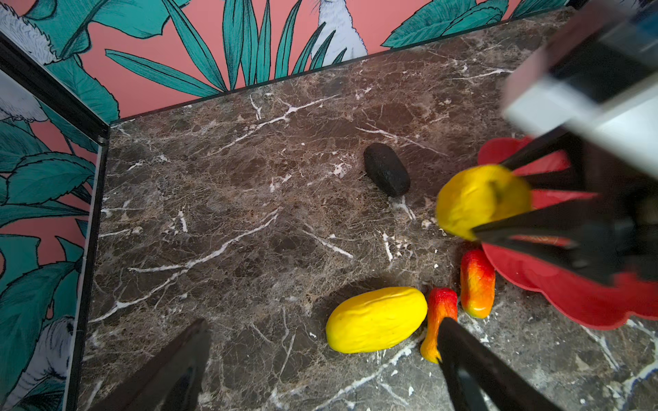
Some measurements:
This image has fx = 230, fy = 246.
Query: alignment move for the round yellow fruit at pixel (485, 194)?
Result: right: 12.6 centimeters, up: 1.1 centimeters
Query: Is the red flower-shaped fruit bowl at pixel (597, 306) leftward or rightward of the gripper?
Result: right
Query: Would the gripper have to move left or right to meet the yellow oblong fruit at pixel (375, 320)?
Result: right
